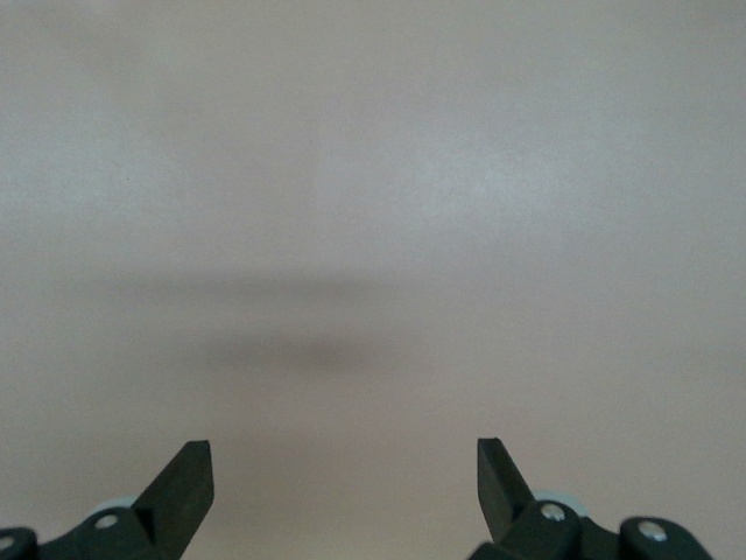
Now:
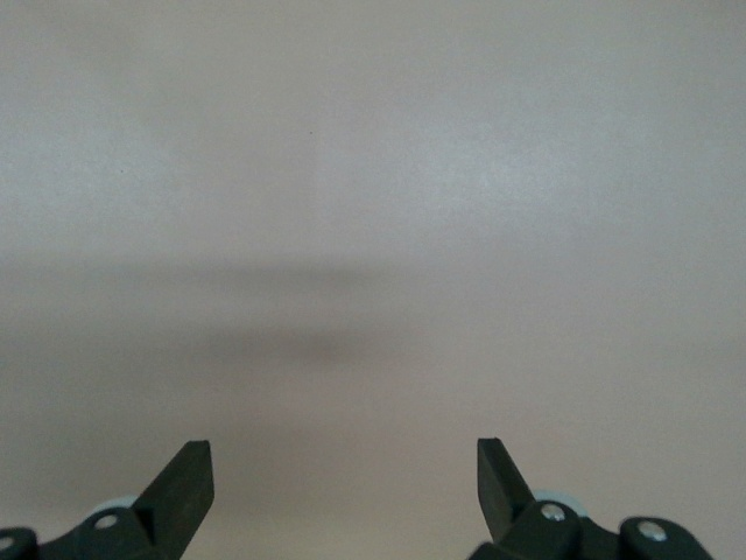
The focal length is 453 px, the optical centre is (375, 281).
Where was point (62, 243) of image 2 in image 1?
[68, 249]
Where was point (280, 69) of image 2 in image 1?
[282, 81]
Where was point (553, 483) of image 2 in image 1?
[553, 483]
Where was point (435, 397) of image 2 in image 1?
[433, 399]
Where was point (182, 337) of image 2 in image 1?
[184, 341]
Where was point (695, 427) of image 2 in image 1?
[689, 428]
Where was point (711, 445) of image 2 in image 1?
[705, 446]
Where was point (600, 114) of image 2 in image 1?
[590, 123]
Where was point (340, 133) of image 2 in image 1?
[340, 142]
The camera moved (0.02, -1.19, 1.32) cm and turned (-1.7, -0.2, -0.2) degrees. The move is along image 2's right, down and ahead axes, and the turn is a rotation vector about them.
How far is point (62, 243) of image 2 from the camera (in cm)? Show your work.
In image 1: (68, 249)
Lens distortion: small
With the camera's turn undone = (68, 249) rotated by (1.7, 0.2, 0.2) degrees = (70, 234)
Disparity in y = 234 - 243 = -9 px, too small to triangulate
Depth ~ 56.7 cm
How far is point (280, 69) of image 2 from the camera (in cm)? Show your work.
In image 1: (282, 81)
Lens distortion: small
With the camera's turn undone = (282, 81) rotated by (1.7, 0.2, 0.2) degrees = (283, 65)
Disparity in y = 65 - 69 = -4 px, too small to triangulate
Depth ~ 52.7 cm
